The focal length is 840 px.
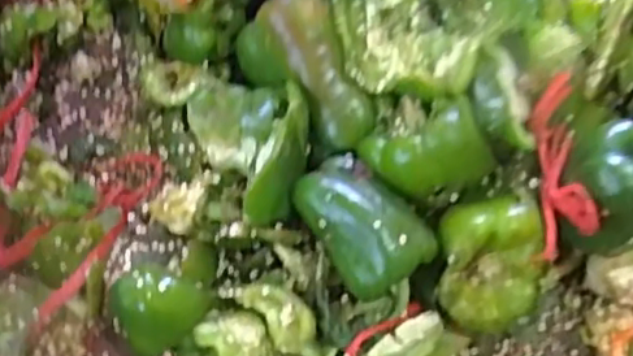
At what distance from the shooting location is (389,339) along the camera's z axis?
506 mm

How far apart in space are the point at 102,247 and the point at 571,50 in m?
0.311

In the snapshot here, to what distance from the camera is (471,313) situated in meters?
0.509

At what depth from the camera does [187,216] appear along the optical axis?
19.60 inches

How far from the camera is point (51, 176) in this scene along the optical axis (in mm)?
539

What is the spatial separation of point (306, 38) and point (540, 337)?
239mm

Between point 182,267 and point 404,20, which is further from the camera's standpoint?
point 404,20

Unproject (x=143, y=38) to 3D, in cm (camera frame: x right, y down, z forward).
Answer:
(-12.1, -9.8, 58.0)

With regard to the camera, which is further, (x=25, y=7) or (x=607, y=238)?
(x=25, y=7)

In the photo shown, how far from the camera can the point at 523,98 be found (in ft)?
1.738

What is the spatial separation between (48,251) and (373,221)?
0.650ft

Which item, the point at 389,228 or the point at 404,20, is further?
the point at 404,20

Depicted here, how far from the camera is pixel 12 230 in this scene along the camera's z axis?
1.660ft

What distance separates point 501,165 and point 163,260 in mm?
219

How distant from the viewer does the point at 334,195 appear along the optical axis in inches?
19.37

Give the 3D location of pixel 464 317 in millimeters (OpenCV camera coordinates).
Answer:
(87, 82, 509)

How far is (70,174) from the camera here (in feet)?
1.805

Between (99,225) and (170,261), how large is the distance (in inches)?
2.28

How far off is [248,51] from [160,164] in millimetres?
94

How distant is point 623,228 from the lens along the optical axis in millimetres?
481

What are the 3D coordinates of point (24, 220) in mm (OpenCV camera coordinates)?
(-181, 26, 506)
